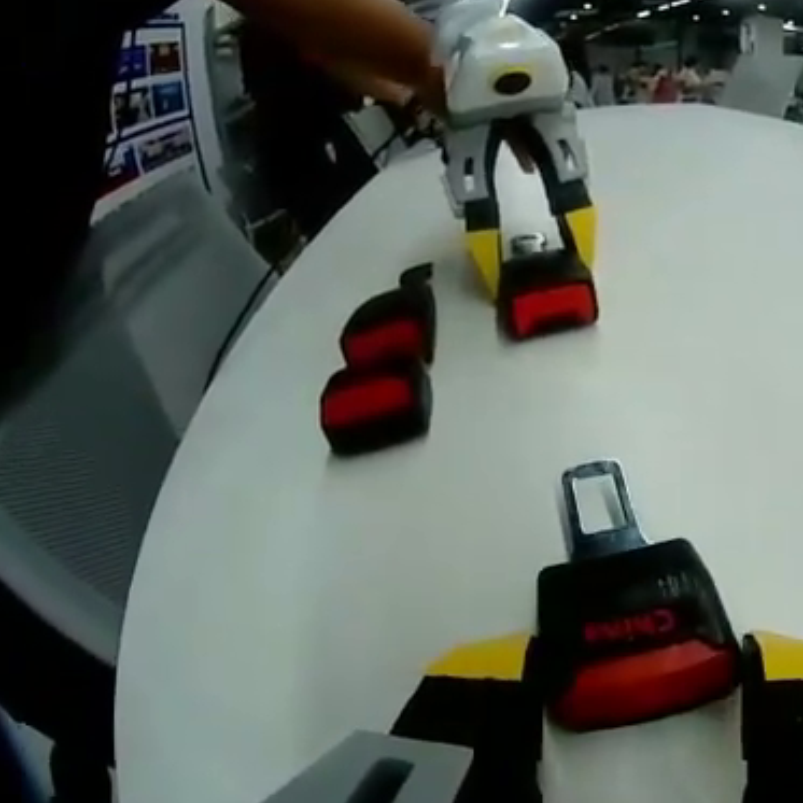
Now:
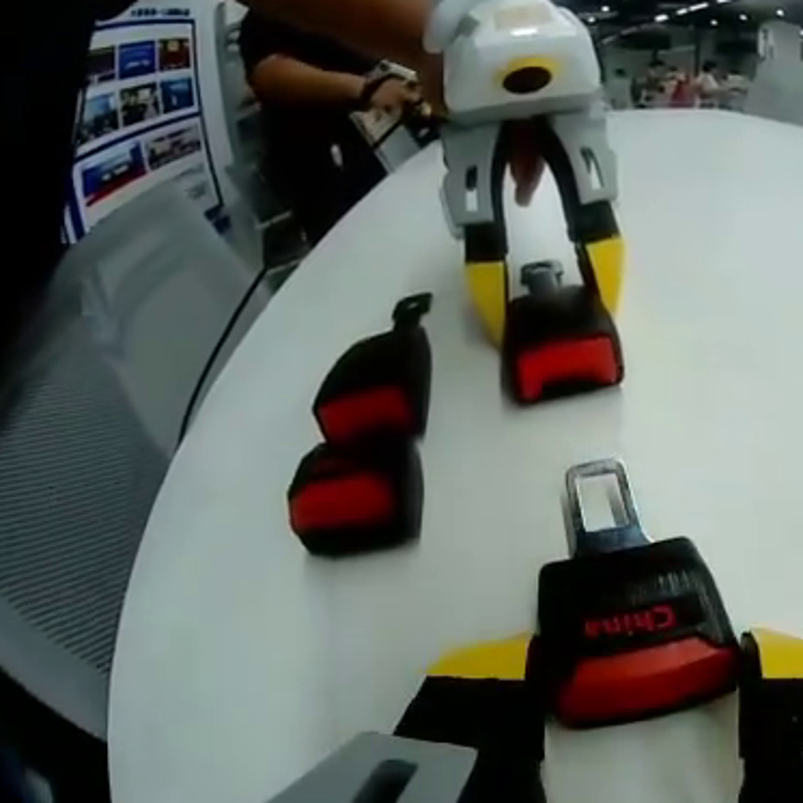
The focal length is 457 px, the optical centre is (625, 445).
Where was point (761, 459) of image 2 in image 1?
[709, 370]
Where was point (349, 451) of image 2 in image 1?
[370, 368]
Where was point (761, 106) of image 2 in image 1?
[740, 100]
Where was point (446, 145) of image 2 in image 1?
[445, 142]
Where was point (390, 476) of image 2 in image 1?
[407, 380]
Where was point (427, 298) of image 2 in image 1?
[429, 266]
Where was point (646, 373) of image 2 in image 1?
[617, 314]
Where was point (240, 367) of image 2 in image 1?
[256, 334]
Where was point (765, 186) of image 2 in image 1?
[734, 171]
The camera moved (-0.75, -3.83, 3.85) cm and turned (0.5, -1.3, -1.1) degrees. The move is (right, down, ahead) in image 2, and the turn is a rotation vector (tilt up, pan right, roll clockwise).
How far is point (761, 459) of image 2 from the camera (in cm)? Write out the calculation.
Match in image 1: (709, 370)
Lens distortion: small
Corrected for the turn = (709, 370) rotated by (-0.5, 1.3, 1.1) degrees = (721, 375)
Disparity in y = 375 - 459 = -84 px
Pixels from centre = 375 - 445 = -70 px
Depth = (focal length * move down - pixels from centre * move ahead) / disparity = (457 * (-3.83) - (-70) * 3.85) / (-84) = (-1750.31 - (-269.5)) / (-84) = -1480.81 / (-84) = 17.6 cm
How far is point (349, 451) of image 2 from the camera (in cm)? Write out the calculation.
Match in image 1: (370, 368)
Lens distortion: too large to triangulate
Estimated depth ≈ 14.6 cm
